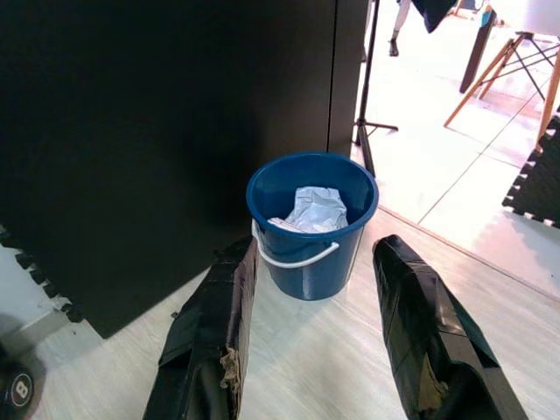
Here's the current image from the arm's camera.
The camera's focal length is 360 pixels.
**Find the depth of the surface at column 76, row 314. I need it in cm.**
That's 83.1 cm.

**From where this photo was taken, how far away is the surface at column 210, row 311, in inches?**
About 2.7 in.

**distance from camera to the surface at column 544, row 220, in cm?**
Close to 103.4 cm.

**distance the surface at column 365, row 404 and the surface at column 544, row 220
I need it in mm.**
Best guess: 775 mm.

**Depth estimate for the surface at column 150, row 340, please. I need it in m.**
I'd say 0.827 m.

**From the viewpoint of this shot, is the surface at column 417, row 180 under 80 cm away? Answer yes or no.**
no

